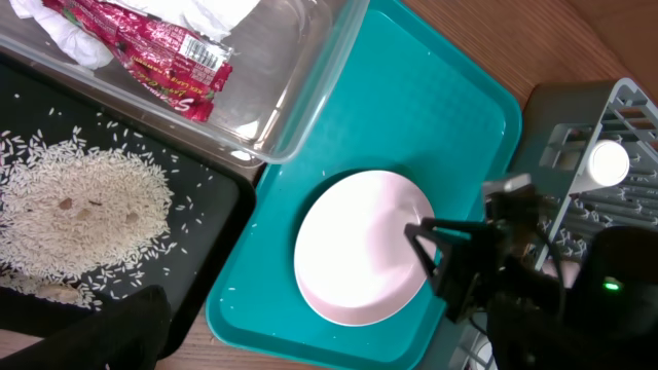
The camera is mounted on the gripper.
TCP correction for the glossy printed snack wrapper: 12.4cm to the left and 4.1cm up
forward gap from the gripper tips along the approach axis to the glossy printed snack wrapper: 21.6cm
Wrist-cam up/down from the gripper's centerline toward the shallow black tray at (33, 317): Down
